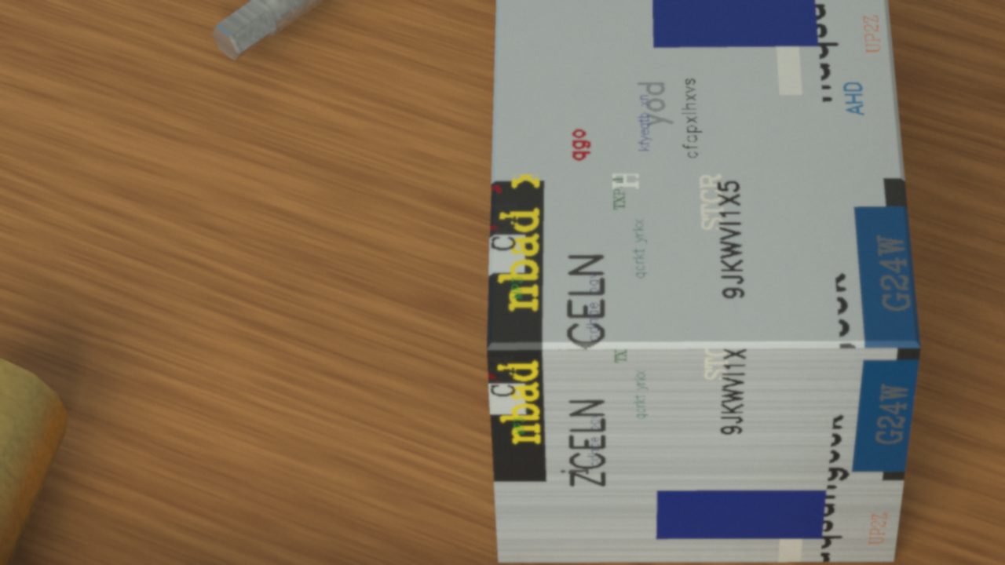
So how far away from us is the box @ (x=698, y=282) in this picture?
Roughly 47.1cm
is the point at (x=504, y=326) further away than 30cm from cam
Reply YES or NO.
YES
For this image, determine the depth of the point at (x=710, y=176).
Roughly 48.5cm
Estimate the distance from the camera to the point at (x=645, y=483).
Roughly 49.1cm
